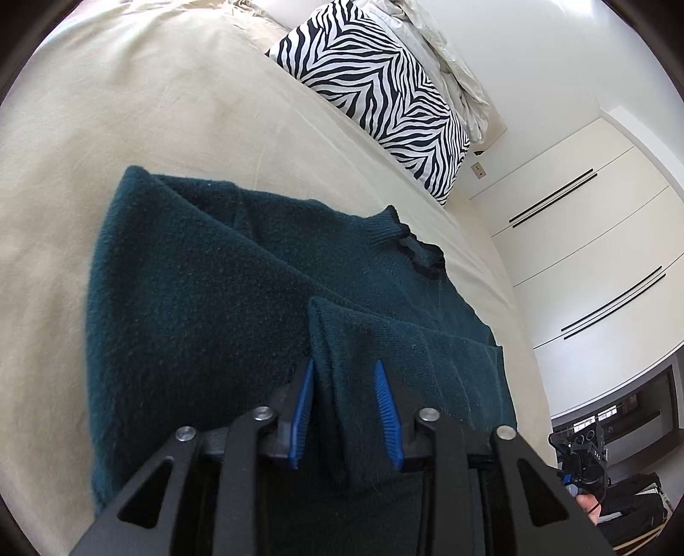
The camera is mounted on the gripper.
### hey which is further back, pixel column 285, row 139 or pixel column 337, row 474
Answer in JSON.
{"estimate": "pixel column 285, row 139"}

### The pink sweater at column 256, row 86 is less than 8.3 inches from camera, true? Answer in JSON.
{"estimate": null}

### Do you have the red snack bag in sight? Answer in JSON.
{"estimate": false}

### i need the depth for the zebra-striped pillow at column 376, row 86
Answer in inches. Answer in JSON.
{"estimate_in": 17.1}

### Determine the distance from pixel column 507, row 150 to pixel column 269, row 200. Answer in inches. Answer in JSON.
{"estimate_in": 94.6}

